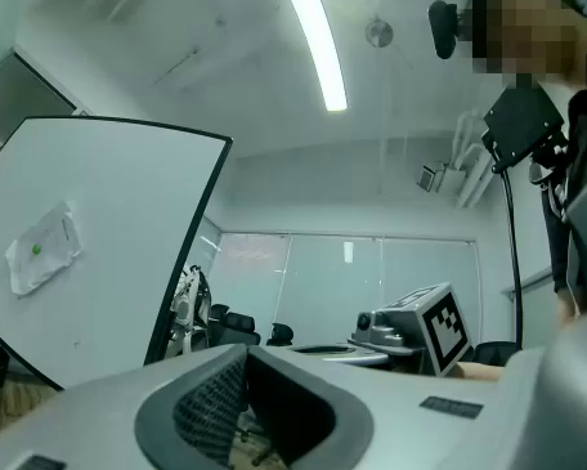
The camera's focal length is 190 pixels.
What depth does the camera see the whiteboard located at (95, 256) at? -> approx. 0.3 m
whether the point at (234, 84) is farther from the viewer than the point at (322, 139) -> no
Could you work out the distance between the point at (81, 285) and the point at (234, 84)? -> approx. 2.7 m
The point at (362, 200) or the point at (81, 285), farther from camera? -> the point at (362, 200)
